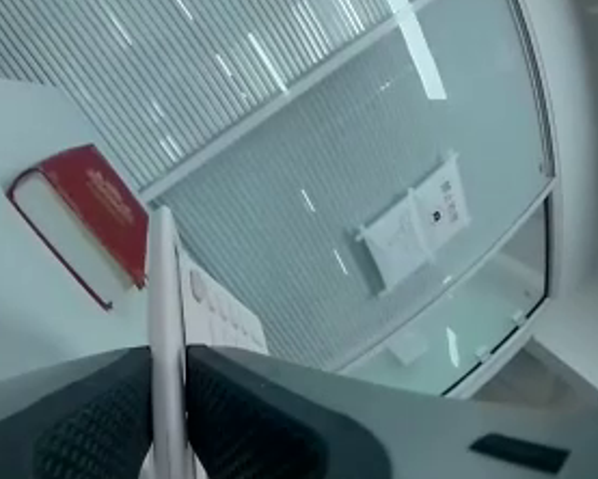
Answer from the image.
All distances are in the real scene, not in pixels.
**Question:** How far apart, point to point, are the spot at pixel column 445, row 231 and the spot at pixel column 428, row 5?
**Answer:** About 0.873 m

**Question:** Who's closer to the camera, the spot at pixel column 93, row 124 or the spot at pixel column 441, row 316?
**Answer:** The spot at pixel column 93, row 124

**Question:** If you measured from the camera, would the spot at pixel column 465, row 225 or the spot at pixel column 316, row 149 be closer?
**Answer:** The spot at pixel column 316, row 149

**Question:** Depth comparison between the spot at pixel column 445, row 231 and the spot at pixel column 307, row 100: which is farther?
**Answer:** The spot at pixel column 445, row 231

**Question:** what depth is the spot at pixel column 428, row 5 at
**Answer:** About 1.045 m

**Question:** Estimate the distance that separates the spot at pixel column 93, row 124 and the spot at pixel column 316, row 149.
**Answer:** About 0.688 m

